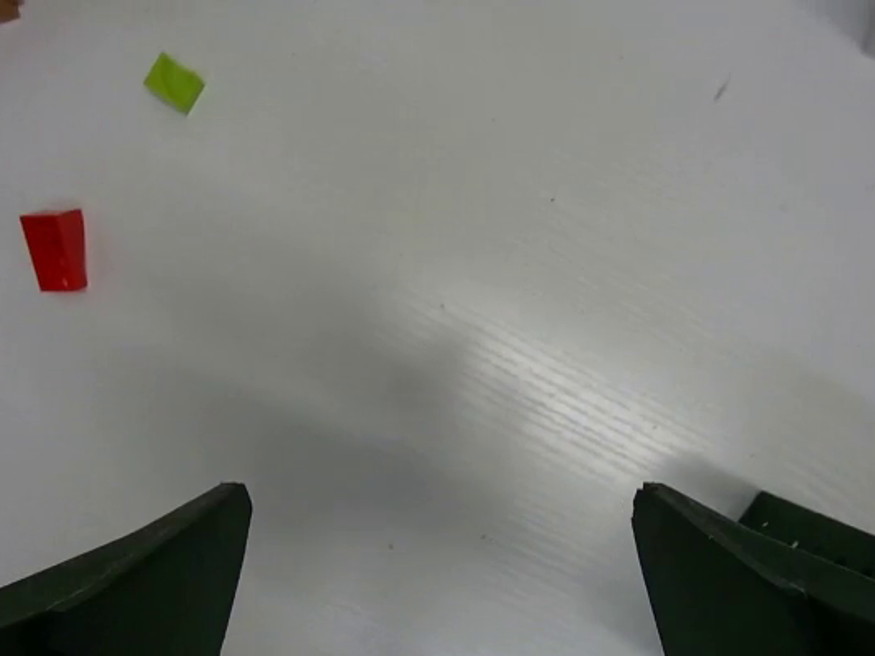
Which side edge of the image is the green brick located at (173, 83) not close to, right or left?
Right.
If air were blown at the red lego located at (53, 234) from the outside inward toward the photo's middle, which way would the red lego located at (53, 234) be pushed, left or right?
Right.
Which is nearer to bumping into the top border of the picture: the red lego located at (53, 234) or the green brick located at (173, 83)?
The green brick.
